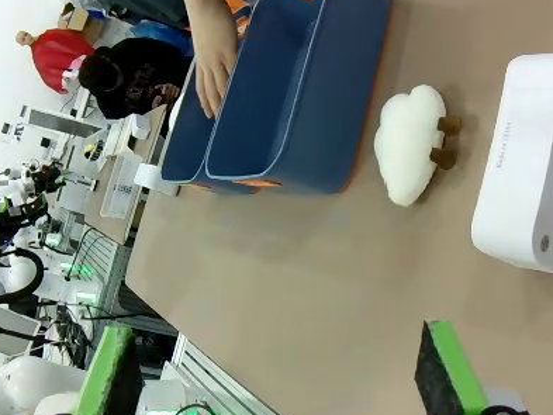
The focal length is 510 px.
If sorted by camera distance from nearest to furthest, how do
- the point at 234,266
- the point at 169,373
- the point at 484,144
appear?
the point at 484,144, the point at 234,266, the point at 169,373

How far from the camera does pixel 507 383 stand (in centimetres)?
31.8

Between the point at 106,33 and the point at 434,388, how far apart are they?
5.693 metres

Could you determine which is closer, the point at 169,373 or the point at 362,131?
the point at 362,131

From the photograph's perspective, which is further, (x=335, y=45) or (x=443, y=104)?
(x=335, y=45)

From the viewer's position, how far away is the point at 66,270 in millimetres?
2416

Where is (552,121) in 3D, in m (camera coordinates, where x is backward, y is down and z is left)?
(-0.270, -0.050, -0.164)

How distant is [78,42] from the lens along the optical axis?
4.849 meters

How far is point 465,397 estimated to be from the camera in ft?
0.336

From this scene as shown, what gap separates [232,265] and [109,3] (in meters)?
1.852

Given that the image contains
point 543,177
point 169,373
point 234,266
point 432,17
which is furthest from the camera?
point 169,373

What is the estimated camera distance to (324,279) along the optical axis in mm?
535

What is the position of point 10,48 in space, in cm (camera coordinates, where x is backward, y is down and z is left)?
(-423.4, -151.1, 253.1)

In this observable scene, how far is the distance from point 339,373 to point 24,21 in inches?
194.73

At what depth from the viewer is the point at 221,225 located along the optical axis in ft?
2.615

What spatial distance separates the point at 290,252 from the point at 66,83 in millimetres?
4942

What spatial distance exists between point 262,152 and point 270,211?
0.085 meters

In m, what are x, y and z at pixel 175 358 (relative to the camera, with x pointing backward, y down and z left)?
(-1.165, 0.360, 0.240)

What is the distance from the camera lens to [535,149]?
0.276 metres

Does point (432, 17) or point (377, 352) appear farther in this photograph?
point (432, 17)

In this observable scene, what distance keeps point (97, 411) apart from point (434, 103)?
39.4 cm

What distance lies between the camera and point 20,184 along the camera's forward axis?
1.083m

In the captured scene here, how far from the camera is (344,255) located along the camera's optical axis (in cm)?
51.9
